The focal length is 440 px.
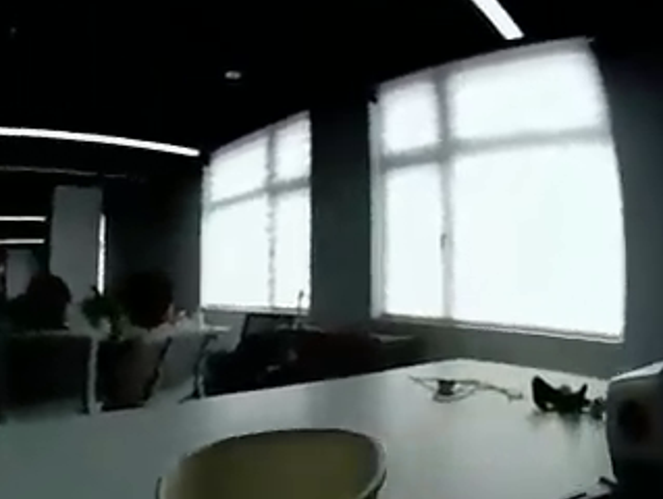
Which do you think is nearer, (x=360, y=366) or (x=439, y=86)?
(x=360, y=366)

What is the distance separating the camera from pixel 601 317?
2.06 m

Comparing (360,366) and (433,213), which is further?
(433,213)

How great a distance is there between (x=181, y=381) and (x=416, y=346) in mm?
1476

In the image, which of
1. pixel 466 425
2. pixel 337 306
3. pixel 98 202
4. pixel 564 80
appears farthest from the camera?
pixel 98 202

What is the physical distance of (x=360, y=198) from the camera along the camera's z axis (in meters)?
3.26

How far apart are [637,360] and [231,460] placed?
2.41 metres

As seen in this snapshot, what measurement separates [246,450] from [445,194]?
285.2cm

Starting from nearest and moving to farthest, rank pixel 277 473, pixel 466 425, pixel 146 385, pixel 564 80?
pixel 277 473
pixel 466 425
pixel 146 385
pixel 564 80

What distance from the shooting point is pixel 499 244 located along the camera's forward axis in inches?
100.27

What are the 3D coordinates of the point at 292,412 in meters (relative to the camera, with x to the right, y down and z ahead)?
(-0.090, 0.388, 1.000)

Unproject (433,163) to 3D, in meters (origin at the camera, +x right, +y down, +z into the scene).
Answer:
(0.695, -0.605, 2.928)

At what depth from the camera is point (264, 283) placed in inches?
155.53

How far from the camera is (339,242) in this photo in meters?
3.38

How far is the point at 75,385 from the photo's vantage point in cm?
148.9

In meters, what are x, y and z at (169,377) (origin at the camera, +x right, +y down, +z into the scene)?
(-0.755, 0.582, 1.893)

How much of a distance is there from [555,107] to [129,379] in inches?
107.98

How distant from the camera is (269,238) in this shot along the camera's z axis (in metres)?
3.96

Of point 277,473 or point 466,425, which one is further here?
point 466,425

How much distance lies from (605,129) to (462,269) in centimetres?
128.7

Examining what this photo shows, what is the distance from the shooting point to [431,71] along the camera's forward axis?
298.5cm

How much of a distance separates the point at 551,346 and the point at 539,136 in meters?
1.22

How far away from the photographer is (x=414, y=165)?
302.4 centimetres
